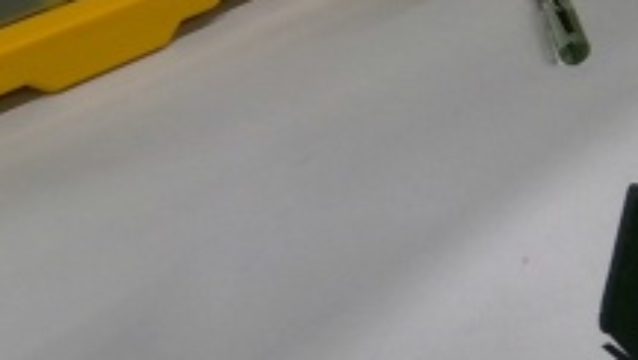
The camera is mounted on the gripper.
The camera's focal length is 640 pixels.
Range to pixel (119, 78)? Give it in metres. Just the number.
0.234

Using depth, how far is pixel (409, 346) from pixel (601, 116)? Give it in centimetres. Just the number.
11.5

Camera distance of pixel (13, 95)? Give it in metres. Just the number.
0.225

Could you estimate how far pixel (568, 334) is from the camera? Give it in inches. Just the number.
6.3

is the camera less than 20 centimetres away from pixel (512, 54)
No.

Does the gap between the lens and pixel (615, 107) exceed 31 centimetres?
No.

